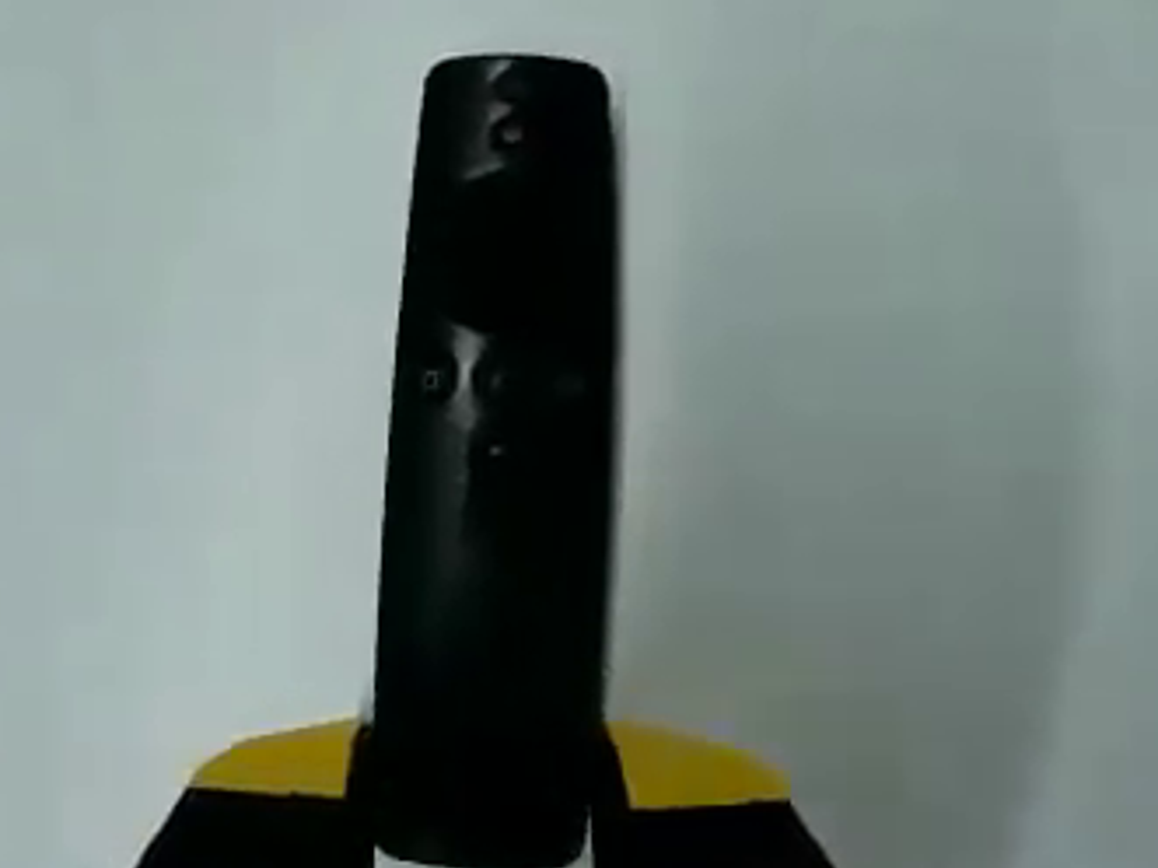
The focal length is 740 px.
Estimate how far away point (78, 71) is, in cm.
16.8
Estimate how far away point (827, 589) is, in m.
0.13
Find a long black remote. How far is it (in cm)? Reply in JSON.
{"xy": [481, 747], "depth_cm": 10.0}
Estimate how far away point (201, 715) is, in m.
0.13
